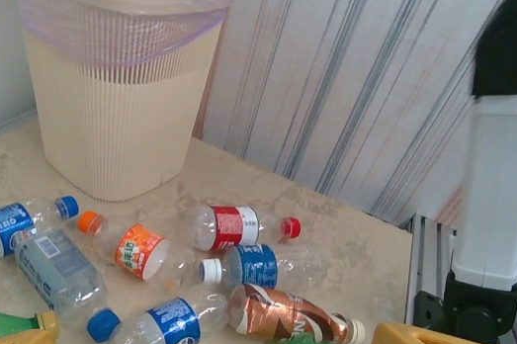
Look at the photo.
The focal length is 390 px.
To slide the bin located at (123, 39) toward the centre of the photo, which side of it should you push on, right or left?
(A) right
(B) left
B
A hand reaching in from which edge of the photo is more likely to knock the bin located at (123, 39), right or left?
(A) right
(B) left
B
